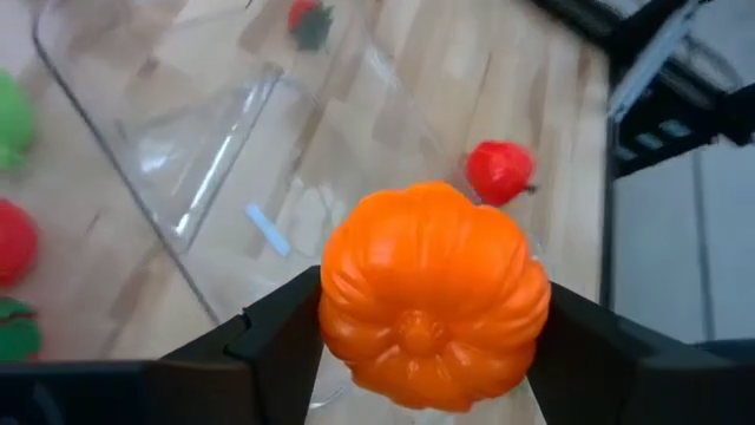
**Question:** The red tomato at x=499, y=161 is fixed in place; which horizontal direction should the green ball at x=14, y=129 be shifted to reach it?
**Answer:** right

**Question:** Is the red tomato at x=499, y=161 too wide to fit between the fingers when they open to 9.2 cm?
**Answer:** no

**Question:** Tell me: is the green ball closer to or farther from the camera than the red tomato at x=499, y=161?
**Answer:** closer

